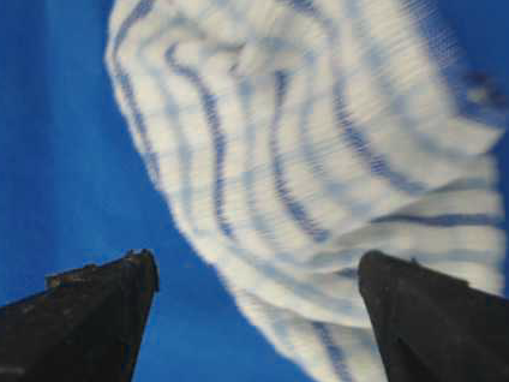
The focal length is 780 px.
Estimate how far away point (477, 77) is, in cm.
26.1
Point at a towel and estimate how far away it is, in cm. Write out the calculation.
Position in the image: (303, 123)
Opposite edges: (188, 240), (438, 38)
Size in the image = √((438 − 188)² + (240 − 38)²) = 321 px
Actual size ≈ 9.3 cm
Depth = focal length × actual size ÷ size in the image = 780 × 9.3 ÷ 321 = 22.6 cm
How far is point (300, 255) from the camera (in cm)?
22.9
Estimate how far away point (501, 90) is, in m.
0.27
